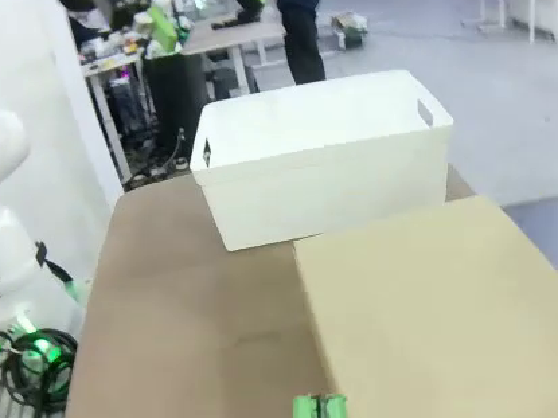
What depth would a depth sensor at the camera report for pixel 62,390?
0.7 metres
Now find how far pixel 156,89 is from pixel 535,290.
3.5 metres
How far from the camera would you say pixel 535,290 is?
0.4 metres
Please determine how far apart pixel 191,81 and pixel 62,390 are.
3.1 metres
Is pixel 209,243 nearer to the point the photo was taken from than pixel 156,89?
yes
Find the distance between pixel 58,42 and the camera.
1.6 metres
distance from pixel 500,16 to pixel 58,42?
4.9 metres
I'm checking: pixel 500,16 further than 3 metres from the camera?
yes
